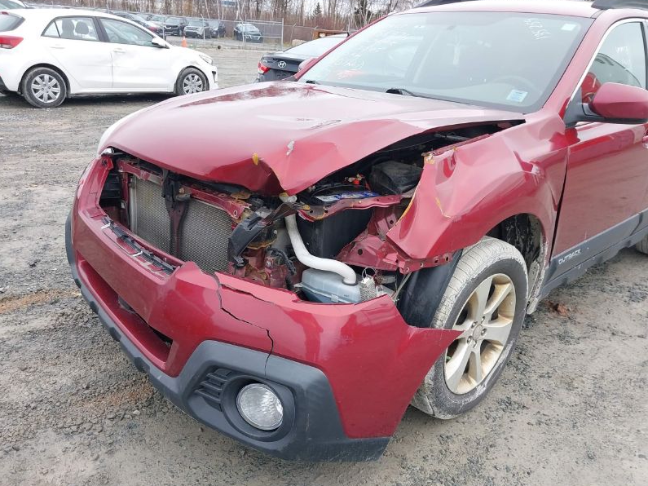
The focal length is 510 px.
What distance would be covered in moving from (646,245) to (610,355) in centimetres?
186

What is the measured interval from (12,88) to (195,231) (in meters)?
8.12

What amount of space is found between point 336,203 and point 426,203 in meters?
0.32

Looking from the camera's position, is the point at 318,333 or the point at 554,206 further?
the point at 554,206

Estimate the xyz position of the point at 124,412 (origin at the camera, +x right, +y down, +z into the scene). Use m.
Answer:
(-0.89, 0.75, 2.26)

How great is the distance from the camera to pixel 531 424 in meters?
2.34

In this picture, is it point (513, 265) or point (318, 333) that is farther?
point (513, 265)

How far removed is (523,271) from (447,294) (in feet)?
2.00

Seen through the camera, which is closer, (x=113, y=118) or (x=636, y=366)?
(x=636, y=366)

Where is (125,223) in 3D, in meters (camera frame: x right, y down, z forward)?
(-1.03, -0.10, 2.64)

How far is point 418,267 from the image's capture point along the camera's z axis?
175 cm

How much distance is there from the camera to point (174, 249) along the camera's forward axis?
2187 mm

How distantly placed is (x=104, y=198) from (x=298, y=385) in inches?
63.5

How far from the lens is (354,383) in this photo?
1.62m

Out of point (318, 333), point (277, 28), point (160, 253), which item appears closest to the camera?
point (318, 333)

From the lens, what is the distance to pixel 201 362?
1672 mm

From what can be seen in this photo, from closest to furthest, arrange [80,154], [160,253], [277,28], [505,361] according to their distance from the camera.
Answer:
[160,253] < [505,361] < [80,154] < [277,28]

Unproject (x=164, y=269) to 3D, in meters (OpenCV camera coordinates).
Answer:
(-0.62, 0.10, 1.96)

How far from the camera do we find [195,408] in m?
1.75

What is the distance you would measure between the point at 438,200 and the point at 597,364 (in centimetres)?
175

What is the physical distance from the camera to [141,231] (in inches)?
97.3

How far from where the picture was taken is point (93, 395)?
92.2 inches

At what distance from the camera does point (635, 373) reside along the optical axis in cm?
276
